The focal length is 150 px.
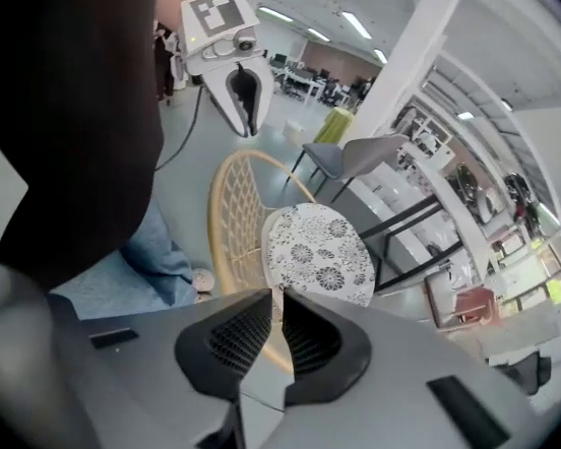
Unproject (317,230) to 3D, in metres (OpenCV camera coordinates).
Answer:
(0.137, 0.022, 0.561)

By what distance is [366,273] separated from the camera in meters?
0.474

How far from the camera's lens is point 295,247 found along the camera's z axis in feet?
1.691

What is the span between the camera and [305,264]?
492mm

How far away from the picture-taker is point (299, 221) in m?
0.556

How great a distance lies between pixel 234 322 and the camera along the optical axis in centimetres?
6.9

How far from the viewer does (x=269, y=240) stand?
0.492 m

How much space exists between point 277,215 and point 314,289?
0.889 ft

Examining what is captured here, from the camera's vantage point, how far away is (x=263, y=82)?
0.549ft

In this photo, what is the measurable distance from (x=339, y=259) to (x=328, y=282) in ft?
0.326

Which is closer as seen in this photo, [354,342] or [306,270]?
[354,342]

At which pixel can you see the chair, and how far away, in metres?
(318, 247), 0.535 metres

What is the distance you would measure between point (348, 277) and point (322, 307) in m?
0.454

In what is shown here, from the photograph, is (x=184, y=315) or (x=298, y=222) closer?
(x=184, y=315)

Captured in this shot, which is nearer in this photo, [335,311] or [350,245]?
[335,311]

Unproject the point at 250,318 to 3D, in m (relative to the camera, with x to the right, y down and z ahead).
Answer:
(-0.017, 0.056, 0.084)

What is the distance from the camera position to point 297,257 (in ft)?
1.637
